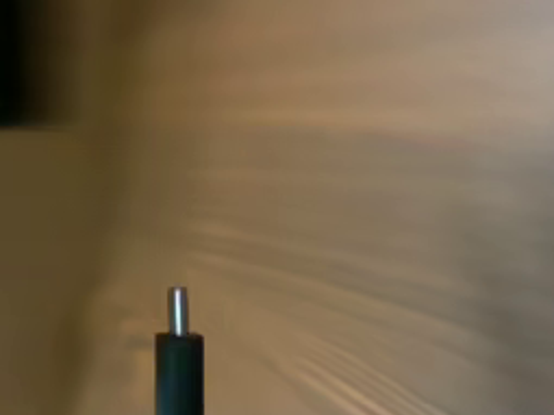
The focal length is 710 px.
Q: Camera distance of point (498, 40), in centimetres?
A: About 32.2cm from the camera.
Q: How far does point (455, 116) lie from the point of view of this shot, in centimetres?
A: About 33.9cm from the camera.
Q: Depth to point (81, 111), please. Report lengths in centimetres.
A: I'd estimate 80.8cm.
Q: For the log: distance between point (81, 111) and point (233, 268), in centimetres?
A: Just about 38.5cm.
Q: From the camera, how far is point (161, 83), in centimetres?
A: Depth: 71.5cm.
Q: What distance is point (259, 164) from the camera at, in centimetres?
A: The depth is 50.3cm.
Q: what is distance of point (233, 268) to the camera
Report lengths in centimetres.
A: Roughly 51.7cm.
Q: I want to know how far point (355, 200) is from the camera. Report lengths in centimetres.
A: 39.8cm.
